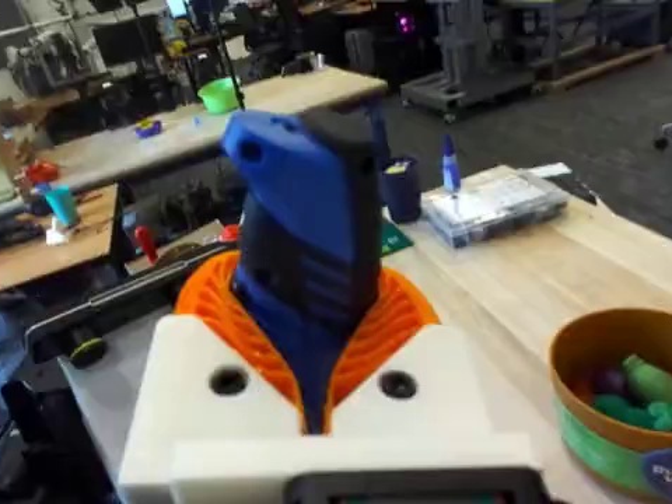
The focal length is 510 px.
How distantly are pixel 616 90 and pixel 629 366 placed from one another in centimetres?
397.5

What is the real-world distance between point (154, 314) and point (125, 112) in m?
2.773

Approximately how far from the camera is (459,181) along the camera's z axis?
0.940 metres

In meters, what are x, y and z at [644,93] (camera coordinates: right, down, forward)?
(2.087, -1.082, 3.617)

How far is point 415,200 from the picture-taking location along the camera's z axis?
88.3 cm

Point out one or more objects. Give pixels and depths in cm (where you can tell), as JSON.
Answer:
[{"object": "bucket", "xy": [650, 406], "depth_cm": 39.1}, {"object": "screwdriver", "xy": [305, 240]}]

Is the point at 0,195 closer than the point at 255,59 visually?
Yes

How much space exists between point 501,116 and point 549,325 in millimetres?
3516

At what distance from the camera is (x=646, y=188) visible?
8.359 ft

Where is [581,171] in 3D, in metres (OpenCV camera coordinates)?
(1.306, -0.432, 2.829)

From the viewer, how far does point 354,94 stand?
2273 millimetres

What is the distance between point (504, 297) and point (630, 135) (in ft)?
9.622

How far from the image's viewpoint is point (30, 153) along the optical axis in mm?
2460

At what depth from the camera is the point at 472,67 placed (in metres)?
4.154

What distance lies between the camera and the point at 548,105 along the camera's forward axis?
381.6 centimetres

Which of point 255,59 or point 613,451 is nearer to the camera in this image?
point 613,451

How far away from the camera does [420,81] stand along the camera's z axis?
4.515m
